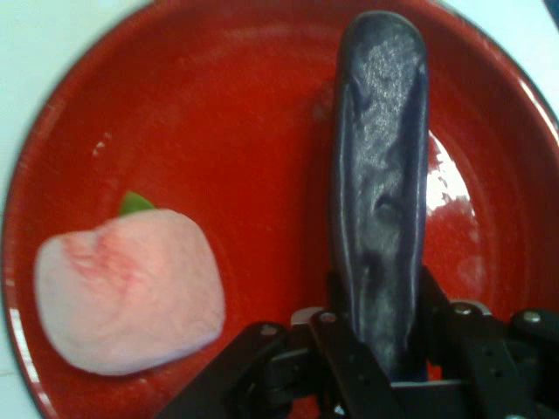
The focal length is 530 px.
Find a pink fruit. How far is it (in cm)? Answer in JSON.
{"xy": [128, 291], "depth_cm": 18.4}
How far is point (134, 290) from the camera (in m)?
0.18
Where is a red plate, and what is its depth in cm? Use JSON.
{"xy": [196, 108], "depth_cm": 25.7}
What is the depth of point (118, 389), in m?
0.24
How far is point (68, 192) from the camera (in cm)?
24.1
